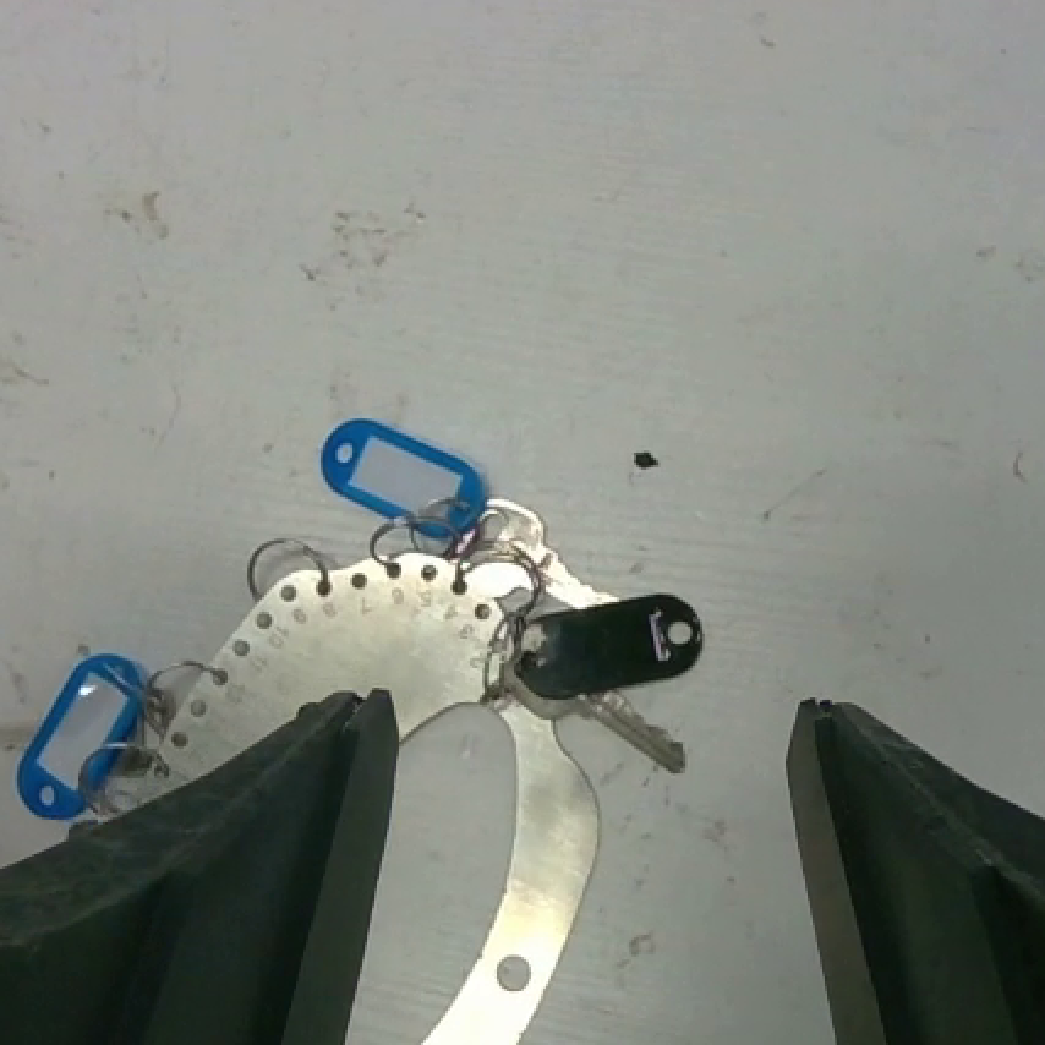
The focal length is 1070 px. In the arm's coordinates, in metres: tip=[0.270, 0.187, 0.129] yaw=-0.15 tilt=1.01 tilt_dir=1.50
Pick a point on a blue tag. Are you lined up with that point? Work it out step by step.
Blue tag: pixel (94, 713)
Spot straight below the gripper: (653, 720)
Gap right in the picture ≈ -0.154 m
Gap up in the picture ≈ 0.002 m
Picture right, in the arm's axes = (cos(yaw), sin(yaw)) = (cos(-0.15), sin(-0.15)) = (0.989, -0.149)
Picture up, in the arm's axes = (-sin(yaw), cos(yaw)) = (0.149, 0.989)
Move = gap right × picture right + gap up × picture up = -0.154 × (0.989, -0.149) + 0.002 × (0.149, 0.989) = (-0.152, 0.025) m
New position = tip + move = (0.270, 0.187) + (-0.152, 0.025) = (0.118, 0.212) m
Distance to move = √((-0.152)² + 0.025²) = 0.154 m
Lined up (within 0.02 m)? 0.154 ≥ 0.02, so no
